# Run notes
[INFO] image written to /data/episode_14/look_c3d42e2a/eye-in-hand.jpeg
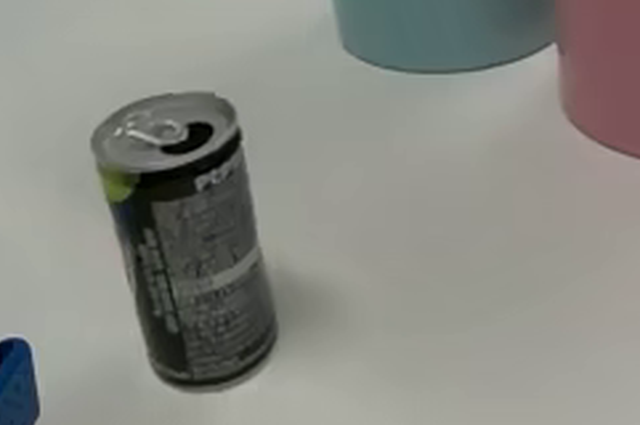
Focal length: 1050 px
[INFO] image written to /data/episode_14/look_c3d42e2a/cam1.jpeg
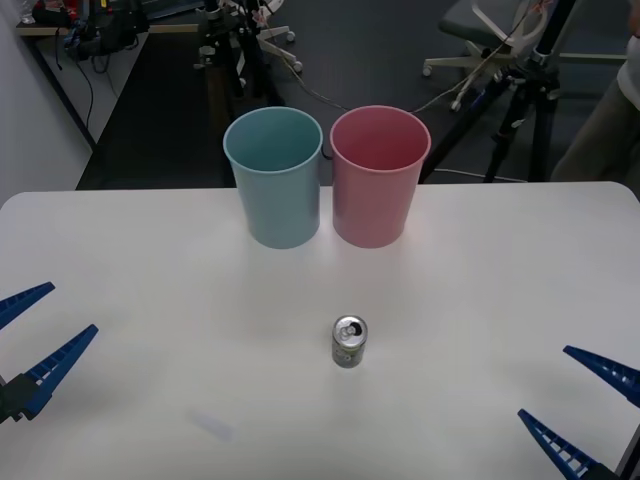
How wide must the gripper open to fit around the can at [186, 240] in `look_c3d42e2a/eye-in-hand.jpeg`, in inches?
1.9
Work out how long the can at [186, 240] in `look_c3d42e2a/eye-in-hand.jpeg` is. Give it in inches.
4.5
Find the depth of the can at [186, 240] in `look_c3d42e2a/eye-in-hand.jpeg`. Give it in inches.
14.5
